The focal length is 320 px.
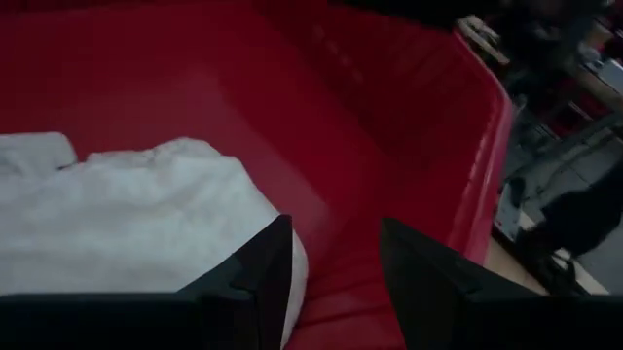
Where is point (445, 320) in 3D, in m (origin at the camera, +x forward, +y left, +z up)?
(0.066, -0.028, -0.030)

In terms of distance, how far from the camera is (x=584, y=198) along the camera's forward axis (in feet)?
1.699

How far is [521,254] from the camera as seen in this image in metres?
0.603

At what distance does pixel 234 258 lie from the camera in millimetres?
75

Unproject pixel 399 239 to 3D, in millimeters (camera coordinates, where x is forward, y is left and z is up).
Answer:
(87, -24, -17)

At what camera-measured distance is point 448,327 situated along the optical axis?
65 mm

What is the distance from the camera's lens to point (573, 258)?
0.565 m

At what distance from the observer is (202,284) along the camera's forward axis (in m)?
0.063

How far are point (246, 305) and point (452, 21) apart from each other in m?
0.183

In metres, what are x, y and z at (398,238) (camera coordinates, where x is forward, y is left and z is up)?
(0.088, -0.024, -0.017)

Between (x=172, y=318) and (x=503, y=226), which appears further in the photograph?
(x=503, y=226)

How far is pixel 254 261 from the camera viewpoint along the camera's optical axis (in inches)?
2.85

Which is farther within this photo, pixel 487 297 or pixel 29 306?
pixel 487 297

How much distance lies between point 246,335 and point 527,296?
51mm

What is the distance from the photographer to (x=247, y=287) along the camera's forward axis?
2.41 inches

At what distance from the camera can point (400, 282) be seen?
89mm

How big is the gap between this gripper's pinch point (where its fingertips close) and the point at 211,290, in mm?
58

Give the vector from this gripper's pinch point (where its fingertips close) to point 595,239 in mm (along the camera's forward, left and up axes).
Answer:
(409, -458, -83)

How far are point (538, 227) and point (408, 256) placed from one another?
2.153 ft

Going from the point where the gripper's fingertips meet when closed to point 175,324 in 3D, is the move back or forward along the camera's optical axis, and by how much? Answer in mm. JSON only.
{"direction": "back", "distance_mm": 75}

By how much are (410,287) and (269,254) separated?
0.038 meters

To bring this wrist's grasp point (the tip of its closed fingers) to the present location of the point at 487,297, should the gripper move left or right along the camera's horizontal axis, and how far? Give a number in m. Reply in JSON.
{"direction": "right", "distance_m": 0.021}

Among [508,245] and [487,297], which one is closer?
[487,297]

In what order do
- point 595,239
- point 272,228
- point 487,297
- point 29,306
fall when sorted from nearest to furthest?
point 29,306
point 487,297
point 272,228
point 595,239

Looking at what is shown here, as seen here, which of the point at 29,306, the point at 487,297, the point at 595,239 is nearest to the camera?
the point at 29,306

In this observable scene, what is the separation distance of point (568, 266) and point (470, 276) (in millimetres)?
725
